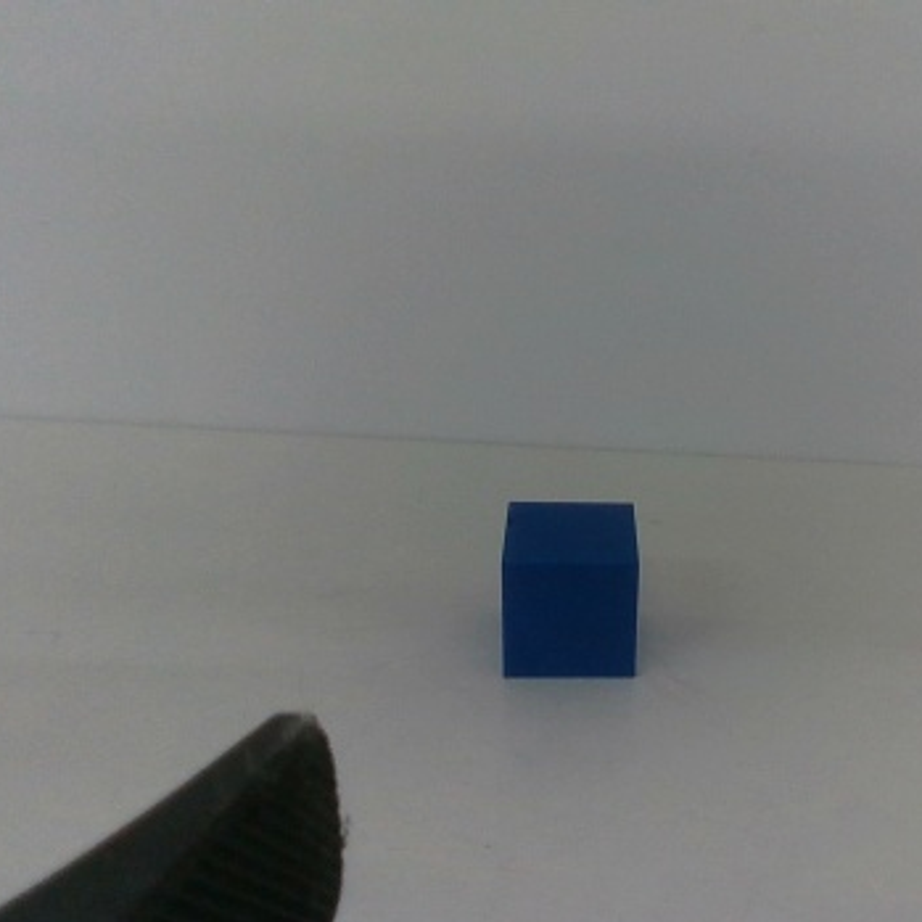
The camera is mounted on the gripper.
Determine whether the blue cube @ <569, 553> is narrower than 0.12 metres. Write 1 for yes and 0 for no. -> 1
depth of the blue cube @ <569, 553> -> 436 millimetres
